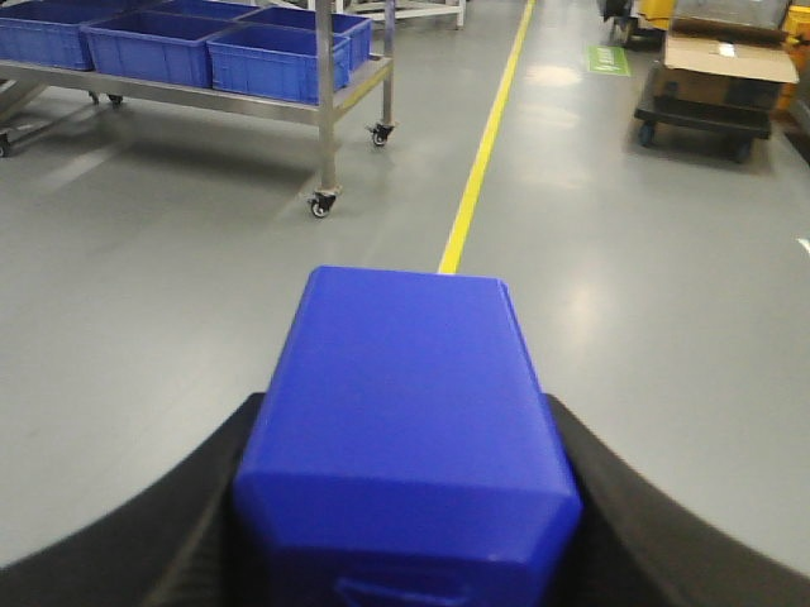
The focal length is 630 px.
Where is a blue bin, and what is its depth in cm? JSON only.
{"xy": [401, 366], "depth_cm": 11.2}
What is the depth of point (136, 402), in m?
1.48
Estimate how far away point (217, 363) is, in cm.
159.9
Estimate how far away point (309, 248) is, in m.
2.08
